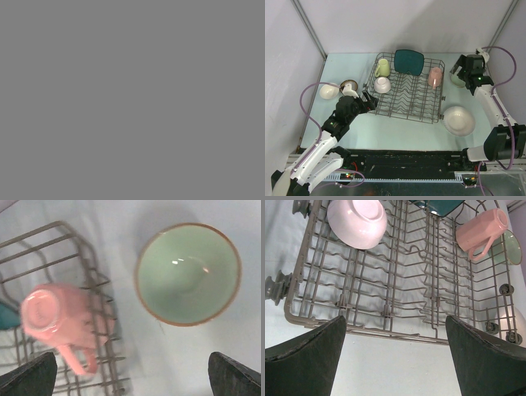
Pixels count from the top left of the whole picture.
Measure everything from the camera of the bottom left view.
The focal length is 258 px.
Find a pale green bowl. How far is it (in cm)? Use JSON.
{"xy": [187, 273], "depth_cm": 33.9}
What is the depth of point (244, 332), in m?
0.328
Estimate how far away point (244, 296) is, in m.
0.332
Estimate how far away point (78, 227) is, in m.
0.415
